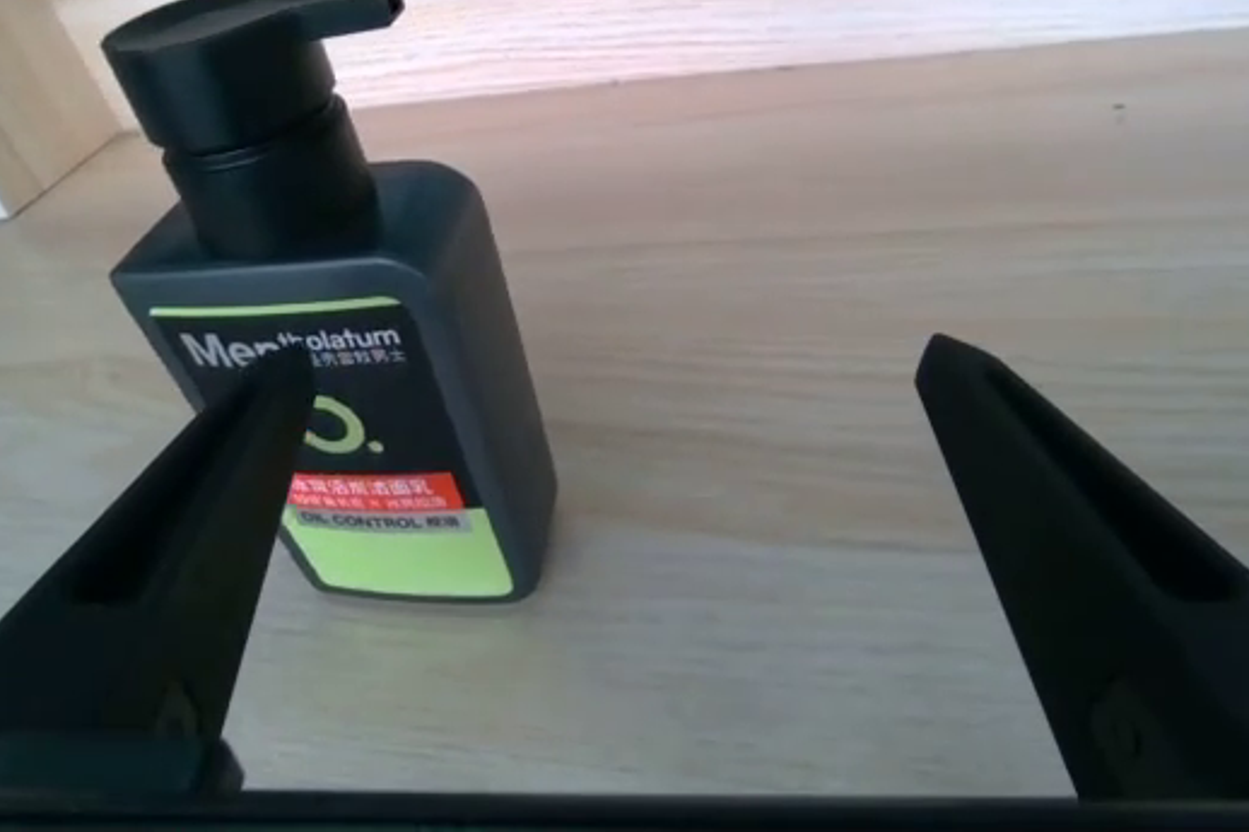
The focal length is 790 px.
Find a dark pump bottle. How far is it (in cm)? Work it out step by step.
Pixel: (355, 377)
Edge pixels: (154, 350), (499, 259)
Apparent size = √((499 - 154)² + (350 - 259)²) = 357 px
True size ≈ 6.7 cm
Distance = focal length · true size / apparent size = 790 · 6.7 / 357 = 14.8 cm
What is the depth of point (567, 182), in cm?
33.7
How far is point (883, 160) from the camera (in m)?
0.304
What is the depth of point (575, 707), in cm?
17.0
